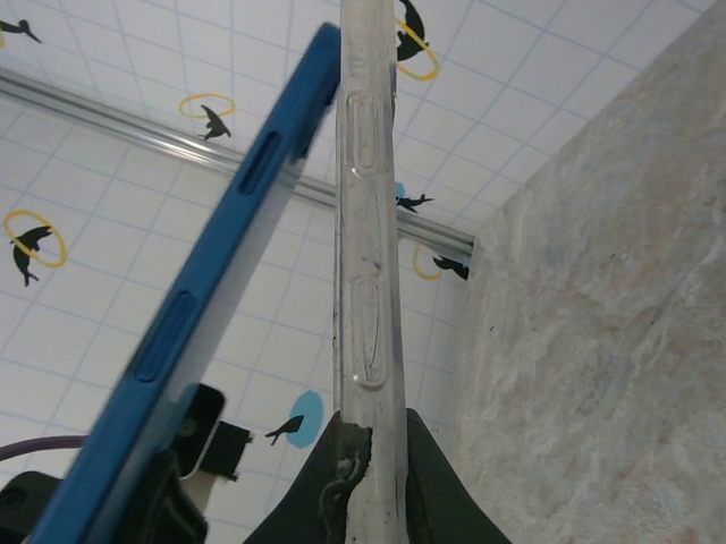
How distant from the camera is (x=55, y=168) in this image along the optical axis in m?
0.707

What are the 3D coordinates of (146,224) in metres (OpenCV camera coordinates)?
(-0.357, -0.077, 0.715)

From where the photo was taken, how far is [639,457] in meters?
0.302

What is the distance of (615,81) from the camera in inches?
19.04

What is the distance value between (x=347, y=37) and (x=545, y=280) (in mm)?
451

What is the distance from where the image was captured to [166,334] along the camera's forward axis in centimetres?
8.3

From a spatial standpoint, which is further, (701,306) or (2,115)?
(2,115)

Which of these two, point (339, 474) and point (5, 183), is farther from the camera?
point (5, 183)

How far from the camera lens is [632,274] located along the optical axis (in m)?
0.368

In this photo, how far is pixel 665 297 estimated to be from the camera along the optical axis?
326 mm

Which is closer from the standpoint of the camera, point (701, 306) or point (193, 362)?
point (193, 362)

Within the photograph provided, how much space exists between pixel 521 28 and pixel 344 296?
489 mm

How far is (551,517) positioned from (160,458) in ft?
1.206

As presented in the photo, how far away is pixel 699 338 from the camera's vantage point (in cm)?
28.8

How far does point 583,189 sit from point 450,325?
0.366 metres

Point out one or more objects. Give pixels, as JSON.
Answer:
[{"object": "scuffed clear plastic case", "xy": [365, 285]}]

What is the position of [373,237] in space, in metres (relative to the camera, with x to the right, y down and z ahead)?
(0.001, -0.007, 0.087)

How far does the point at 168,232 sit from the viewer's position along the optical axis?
72.0cm
